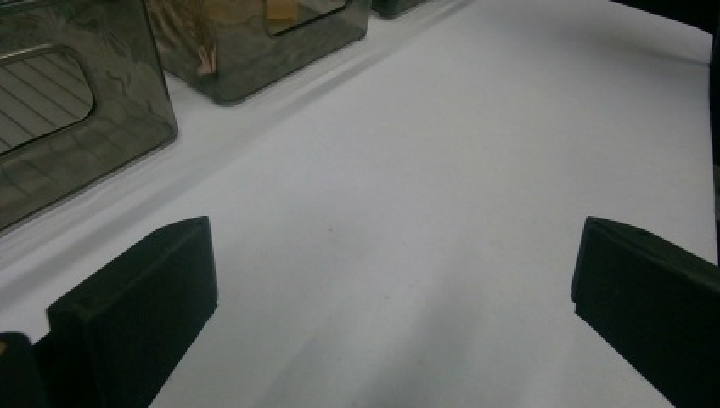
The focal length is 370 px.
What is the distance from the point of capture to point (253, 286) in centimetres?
14.5

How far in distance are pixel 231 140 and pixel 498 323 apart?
0.16 m

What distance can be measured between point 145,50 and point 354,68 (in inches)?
5.77

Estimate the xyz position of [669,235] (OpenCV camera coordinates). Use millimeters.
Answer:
(168, 17, 199)

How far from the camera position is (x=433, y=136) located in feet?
0.74

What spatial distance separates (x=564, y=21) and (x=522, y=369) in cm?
40.1

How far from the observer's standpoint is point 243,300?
0.14 meters

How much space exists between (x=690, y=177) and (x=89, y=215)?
1.117 feet

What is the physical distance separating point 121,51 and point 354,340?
14.6 centimetres

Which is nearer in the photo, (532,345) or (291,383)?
(291,383)

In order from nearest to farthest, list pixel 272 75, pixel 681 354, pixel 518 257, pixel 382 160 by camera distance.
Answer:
pixel 681 354 → pixel 518 257 → pixel 382 160 → pixel 272 75

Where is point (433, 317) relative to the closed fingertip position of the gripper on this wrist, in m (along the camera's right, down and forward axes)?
(0.020, 0.038, 0.034)

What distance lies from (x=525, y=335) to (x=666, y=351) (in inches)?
3.39

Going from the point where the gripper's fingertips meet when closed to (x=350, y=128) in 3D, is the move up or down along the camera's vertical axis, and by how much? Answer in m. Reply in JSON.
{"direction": "up", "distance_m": 0.053}

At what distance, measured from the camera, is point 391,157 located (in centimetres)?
20.9

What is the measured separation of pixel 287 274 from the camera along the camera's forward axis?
0.15 m

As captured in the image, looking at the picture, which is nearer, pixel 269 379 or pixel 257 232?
pixel 269 379

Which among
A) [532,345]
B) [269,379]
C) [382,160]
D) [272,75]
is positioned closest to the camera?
[269,379]

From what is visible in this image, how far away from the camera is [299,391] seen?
12.2cm

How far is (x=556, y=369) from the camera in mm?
139

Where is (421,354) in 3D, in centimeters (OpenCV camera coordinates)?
(2.3, 5.6, 13.6)

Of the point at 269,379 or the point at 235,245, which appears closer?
the point at 269,379

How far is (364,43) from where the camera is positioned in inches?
11.72

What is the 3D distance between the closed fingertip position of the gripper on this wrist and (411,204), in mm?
75

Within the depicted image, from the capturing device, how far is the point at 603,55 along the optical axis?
1.155ft

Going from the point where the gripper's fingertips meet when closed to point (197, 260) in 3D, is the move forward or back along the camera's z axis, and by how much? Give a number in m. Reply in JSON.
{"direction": "back", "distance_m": 0.033}

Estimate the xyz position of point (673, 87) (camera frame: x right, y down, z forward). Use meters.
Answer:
(0.278, -0.103, 0.324)
